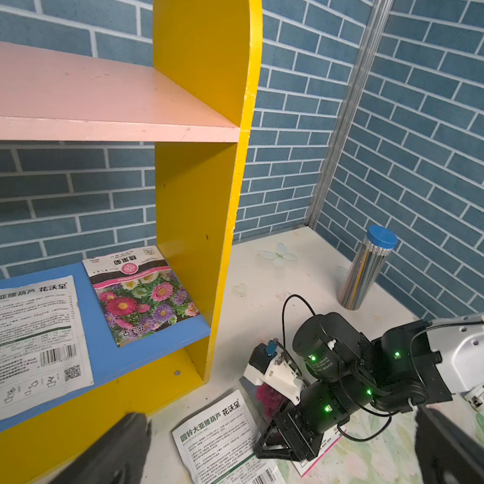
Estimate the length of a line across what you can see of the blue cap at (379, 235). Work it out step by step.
True size ≈ 6.9 cm
Edges: (367, 229), (396, 244)
Size in pixels = √((396 - 367)² + (244 - 229)²) = 33 px
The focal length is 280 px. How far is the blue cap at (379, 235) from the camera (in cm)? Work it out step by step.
Distance = focal length · true size / size in pixels = 280 · 6.9 / 33 = 58.5 cm
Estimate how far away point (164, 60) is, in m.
0.329
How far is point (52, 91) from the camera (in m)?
0.198
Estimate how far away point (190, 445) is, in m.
0.414
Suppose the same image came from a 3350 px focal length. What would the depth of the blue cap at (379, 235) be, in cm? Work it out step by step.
Distance = focal length · true size / size in pixels = 3350 · 6.9 / 33 = 700.5 cm
